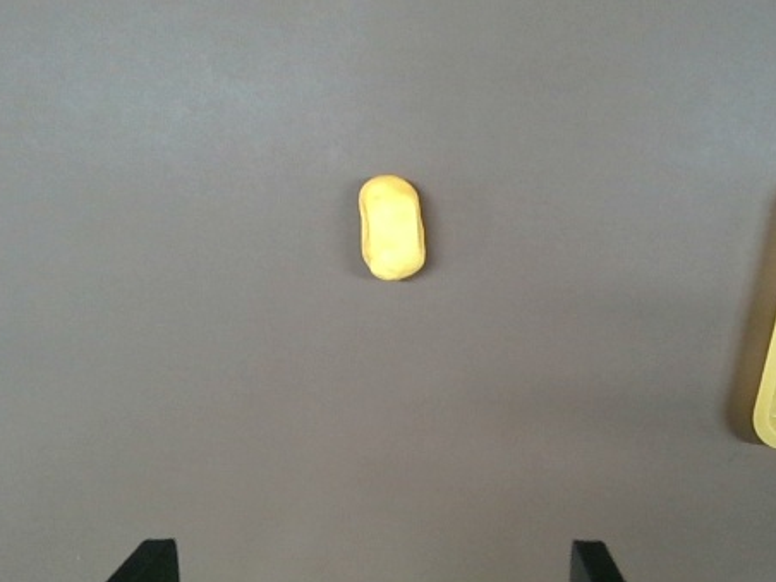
**So how long's the potato located at 394,229?**
94 mm

**In the real world, how wide is the potato located at 394,229?**
58 mm

**how far away is the potato located at 394,229 from the camera in this shot**
583 mm

